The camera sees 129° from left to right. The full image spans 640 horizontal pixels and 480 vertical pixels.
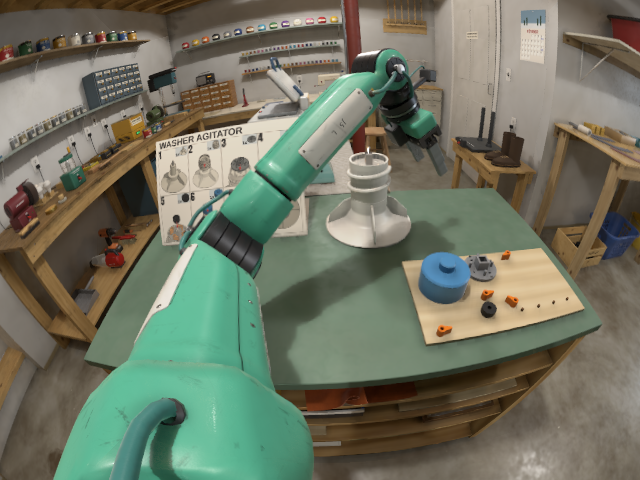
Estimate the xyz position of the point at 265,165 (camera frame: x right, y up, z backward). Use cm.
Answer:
(-7.1, 9.7, -35.8)

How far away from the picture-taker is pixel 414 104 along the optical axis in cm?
41.0

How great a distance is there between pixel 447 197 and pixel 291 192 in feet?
2.04

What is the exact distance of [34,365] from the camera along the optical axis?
1151mm

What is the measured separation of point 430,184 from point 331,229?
2.34 meters

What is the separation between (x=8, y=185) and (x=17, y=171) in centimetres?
12.4

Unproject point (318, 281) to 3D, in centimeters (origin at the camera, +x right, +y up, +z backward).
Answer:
(-0.3, -8.5, -58.0)

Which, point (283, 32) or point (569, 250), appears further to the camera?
point (283, 32)

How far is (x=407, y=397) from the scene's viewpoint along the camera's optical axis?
51.1 cm

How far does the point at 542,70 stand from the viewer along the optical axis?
1.31 metres

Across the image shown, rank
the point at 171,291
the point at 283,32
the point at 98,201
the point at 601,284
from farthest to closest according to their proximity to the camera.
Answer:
1. the point at 283,32
2. the point at 98,201
3. the point at 601,284
4. the point at 171,291

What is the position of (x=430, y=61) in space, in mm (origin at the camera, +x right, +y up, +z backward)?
(1496, 2417, -3122)

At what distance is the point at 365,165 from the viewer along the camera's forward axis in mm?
598

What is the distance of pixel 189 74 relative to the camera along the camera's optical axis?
3.19 meters

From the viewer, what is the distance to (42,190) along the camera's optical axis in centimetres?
112.0

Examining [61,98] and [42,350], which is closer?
[42,350]

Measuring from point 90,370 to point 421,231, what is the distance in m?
1.96

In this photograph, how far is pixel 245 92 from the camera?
3418mm

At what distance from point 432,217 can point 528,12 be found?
2.06m

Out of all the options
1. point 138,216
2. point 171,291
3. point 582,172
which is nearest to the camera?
point 171,291

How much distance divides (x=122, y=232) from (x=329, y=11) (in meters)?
3.44

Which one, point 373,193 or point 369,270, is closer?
point 369,270

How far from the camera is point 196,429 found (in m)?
0.07
